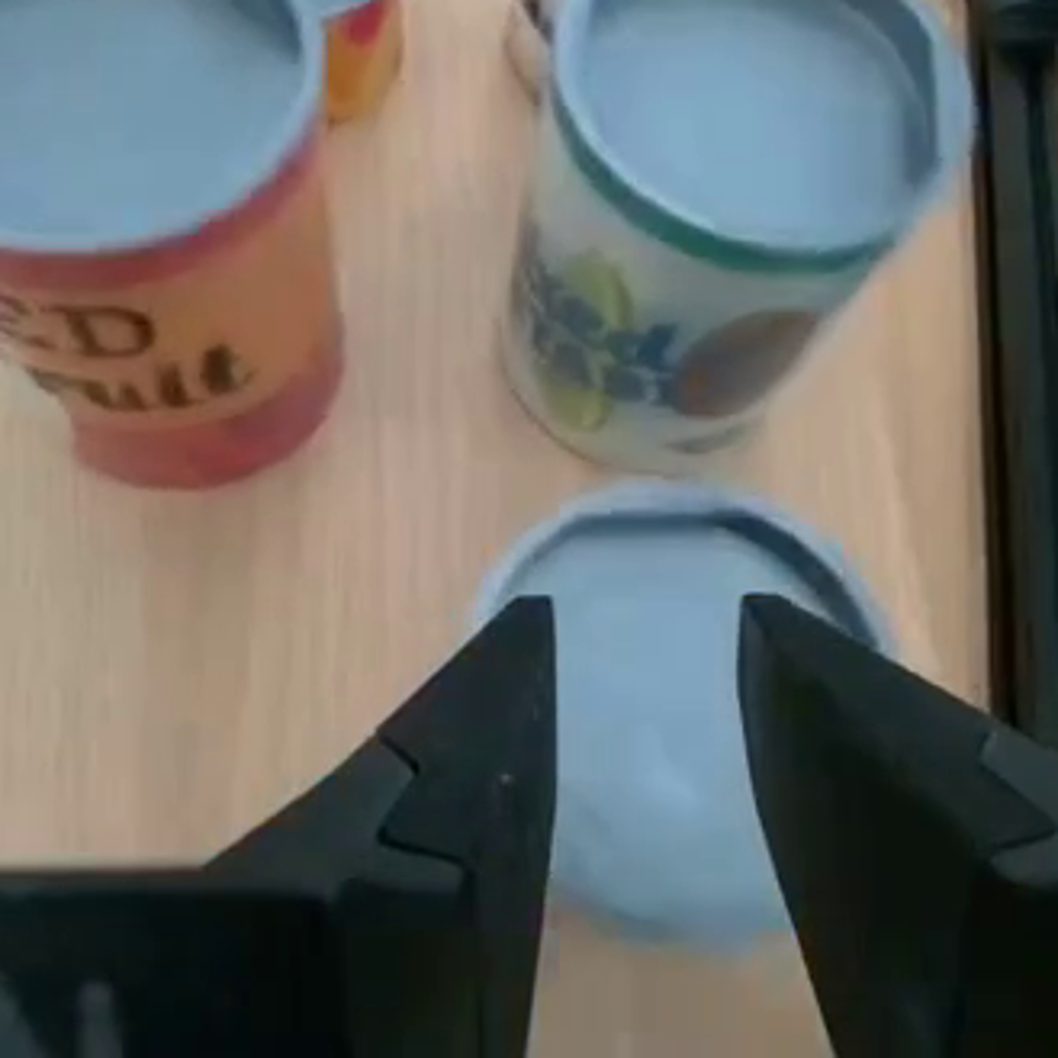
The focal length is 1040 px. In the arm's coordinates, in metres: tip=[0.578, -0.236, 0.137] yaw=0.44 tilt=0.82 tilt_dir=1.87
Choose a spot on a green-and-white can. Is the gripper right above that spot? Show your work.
Green-and-white can: pixel (728, 175)
Going straight down, the gripper lands at: (586, 733)
Gap right in the image ≈ 0.016 m
Gap up in the image ≈ 0.074 m
Image right, in the arm's axes = (cos(yaw), sin(yaw)) = (cos(0.44), sin(0.44)) = (0.905, 0.426)
Image up, in the arm's axes = (-sin(yaw), cos(yaw)) = (-0.426, 0.905)
Move = gap right × image right + gap up × image up = 0.016 × (0.905, 0.426) + 0.074 × (-0.426, 0.905) = (-0.017, 0.074) m
New position = tip + move = (0.578, -0.236) + (-0.017, 0.074) = (0.561, -0.162) m
Distance to move = √((-0.017)² + 0.074²) = 0.076 m
Lined up (within 0.02 m)? 0.076 ≥ 0.02, so no
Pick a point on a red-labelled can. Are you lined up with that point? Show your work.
Red-labelled can: pixel (110, 207)
Going straight down, the gripper lands at: (586, 733)
Gap right in the image ≈ -0.068 m
Gap up in the image ≈ 0.060 m
Image right, in the arm's axes = (cos(yaw), sin(yaw)) = (cos(0.44), sin(0.44)) = (0.905, 0.426)
Image up, in the arm's axes = (-sin(yaw), cos(yaw)) = (-0.426, 0.905)
Move = gap right × image right + gap up × image up = -0.068 × (0.905, 0.426) + 0.060 × (-0.426, 0.905) = (-0.087, 0.025) m
New position = tip + move = (0.578, -0.236) + (-0.087, 0.025) = (0.491, -0.211) m
Distance to move = √((-0.087)² + 0.025²) = 0.091 m
Lined up (within 0.02 m)? 0.091 ≥ 0.02, so no
